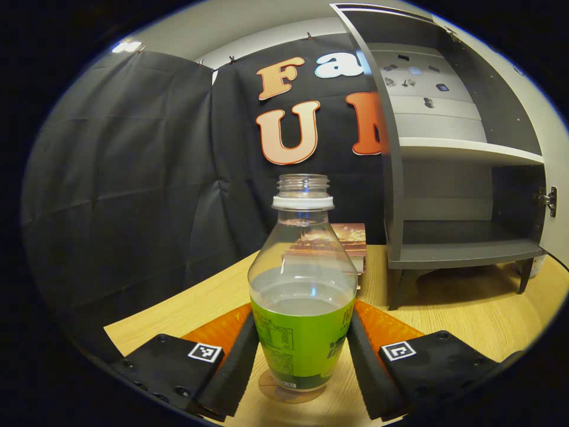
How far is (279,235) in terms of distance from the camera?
107mm

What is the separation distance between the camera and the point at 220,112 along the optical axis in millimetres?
870

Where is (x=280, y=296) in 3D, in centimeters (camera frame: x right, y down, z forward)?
(-0.3, 4.9, 9.0)

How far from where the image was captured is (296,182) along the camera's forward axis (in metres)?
0.104

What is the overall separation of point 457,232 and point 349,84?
73.5cm

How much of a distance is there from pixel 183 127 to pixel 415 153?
977 millimetres

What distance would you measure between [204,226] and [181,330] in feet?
2.118

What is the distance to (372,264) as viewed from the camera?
51.6cm

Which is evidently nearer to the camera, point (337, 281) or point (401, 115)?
point (337, 281)

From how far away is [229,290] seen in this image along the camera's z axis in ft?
1.485

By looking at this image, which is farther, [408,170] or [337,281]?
[408,170]

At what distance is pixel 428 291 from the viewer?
305 mm

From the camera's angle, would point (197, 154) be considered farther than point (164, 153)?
Yes

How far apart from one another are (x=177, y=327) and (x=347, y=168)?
769mm

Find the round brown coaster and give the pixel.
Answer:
(290, 396)

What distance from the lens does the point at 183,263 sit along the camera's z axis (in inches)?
30.00

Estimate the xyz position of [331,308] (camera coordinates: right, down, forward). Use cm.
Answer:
(2.3, 5.7, 8.6)

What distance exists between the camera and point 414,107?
1.291 feet

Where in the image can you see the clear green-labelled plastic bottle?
[303, 290]
